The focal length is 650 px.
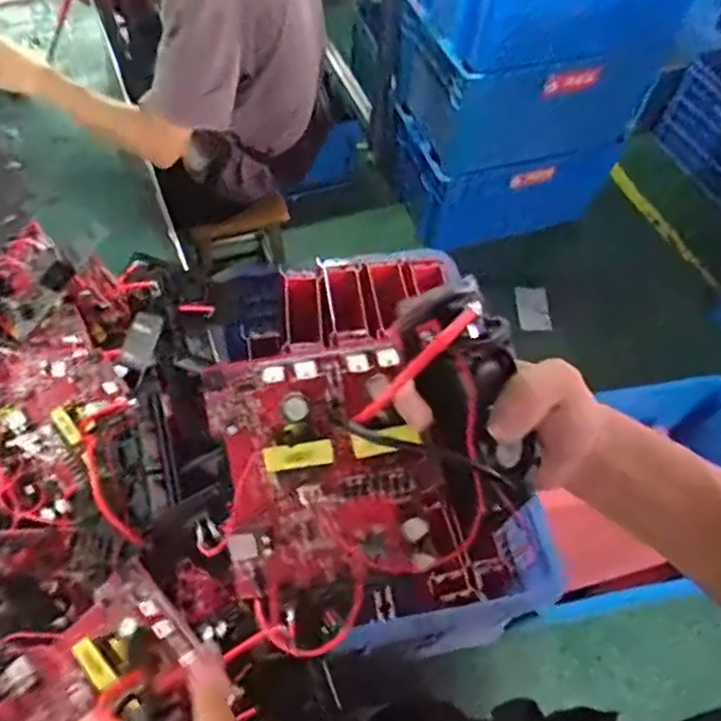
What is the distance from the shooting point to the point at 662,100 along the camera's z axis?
216.9 cm

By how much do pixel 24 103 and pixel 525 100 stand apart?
116.6 cm

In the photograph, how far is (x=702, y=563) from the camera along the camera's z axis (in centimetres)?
39.6

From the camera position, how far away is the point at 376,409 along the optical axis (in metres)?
0.332

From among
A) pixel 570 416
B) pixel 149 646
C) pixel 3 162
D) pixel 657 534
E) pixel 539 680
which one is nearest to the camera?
pixel 570 416

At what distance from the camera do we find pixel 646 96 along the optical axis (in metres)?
2.179

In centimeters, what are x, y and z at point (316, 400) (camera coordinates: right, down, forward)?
(-2.4, 2.2, 36.0)

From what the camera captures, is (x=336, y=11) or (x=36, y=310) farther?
(x=336, y=11)

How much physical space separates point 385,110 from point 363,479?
1.764 m

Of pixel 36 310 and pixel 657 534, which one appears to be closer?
pixel 657 534

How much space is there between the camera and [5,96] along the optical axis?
0.993 metres

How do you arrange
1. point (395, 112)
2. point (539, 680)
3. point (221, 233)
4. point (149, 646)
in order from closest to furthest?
point (149, 646), point (539, 680), point (221, 233), point (395, 112)

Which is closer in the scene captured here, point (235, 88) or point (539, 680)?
point (235, 88)

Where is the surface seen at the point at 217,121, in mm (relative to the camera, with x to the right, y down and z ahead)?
(-224, -374, 1012)

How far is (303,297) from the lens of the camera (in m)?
1.008

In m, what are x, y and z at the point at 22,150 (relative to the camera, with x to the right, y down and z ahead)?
(-0.533, -0.331, 1.019)

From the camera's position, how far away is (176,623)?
1.522 feet

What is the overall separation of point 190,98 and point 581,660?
1.176 m

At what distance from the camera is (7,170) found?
3.112ft

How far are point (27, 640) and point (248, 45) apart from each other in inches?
33.11

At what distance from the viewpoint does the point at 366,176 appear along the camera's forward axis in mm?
1940

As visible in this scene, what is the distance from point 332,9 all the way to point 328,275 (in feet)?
5.527

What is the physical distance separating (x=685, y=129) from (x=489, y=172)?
0.842m
